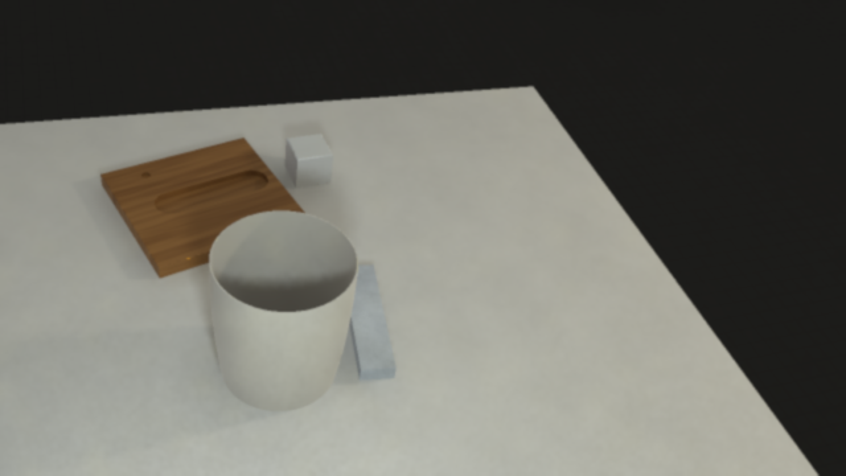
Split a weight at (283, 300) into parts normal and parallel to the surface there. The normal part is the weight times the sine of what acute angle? 6 degrees
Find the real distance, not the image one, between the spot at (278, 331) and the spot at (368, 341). 160 millimetres
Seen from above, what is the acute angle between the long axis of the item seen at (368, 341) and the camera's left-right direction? 79 degrees
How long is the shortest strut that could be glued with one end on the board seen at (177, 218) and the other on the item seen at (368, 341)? 80 millimetres
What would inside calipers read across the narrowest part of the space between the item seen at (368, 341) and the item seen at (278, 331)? 18 millimetres
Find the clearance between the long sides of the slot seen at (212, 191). 37 millimetres
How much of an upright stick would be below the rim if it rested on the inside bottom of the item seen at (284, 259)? 138 millimetres
